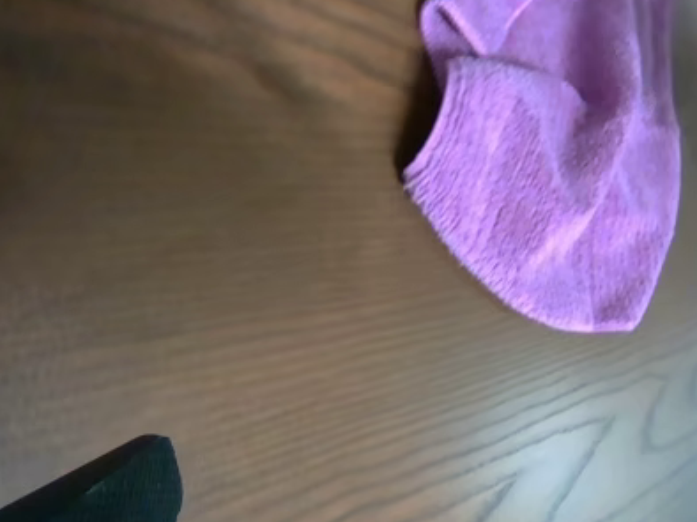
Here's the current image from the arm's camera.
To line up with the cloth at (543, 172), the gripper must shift right.
